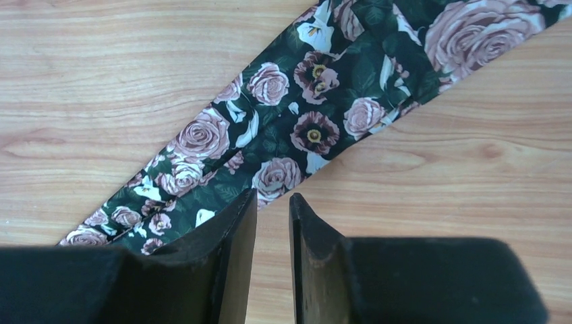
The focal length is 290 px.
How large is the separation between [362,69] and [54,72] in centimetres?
16.1

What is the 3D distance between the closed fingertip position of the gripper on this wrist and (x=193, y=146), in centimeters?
5.1

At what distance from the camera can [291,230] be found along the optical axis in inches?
6.78

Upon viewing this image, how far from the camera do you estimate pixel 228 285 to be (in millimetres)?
82

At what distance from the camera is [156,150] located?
0.557 feet

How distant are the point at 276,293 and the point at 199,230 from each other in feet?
0.487

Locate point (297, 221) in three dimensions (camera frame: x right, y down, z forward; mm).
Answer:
(5, 21, 99)

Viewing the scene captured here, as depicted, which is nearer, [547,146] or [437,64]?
[437,64]

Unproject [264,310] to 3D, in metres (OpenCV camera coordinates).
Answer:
(-0.014, 0.119, 0.227)

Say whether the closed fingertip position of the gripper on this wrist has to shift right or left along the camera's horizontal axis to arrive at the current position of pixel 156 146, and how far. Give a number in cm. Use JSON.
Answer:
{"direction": "left", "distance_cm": 6.8}

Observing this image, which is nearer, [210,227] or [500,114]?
[210,227]

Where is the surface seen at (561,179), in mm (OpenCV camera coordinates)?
(143, 10, 148)

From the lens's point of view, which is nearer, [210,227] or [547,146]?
[210,227]

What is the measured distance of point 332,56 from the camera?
12.8 centimetres

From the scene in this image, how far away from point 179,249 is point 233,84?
0.089 metres

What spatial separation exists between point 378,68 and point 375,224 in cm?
9.6

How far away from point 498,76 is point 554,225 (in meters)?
0.097

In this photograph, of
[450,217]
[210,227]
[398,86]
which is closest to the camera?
[210,227]

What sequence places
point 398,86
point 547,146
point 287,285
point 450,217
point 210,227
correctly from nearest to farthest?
1. point 210,227
2. point 398,86
3. point 547,146
4. point 450,217
5. point 287,285

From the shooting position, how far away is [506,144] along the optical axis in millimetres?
143

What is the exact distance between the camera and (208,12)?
0.431ft

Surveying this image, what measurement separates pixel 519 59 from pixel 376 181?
0.084 metres

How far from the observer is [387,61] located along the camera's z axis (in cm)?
11.6

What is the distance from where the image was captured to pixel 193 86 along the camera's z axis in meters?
0.149

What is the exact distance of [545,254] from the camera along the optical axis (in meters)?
0.170

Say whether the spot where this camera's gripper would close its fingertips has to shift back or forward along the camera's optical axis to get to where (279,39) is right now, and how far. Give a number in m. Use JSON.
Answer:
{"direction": "back", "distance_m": 0.020}

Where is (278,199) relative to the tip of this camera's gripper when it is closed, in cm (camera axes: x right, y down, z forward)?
(0.3, 0.6, 2.6)
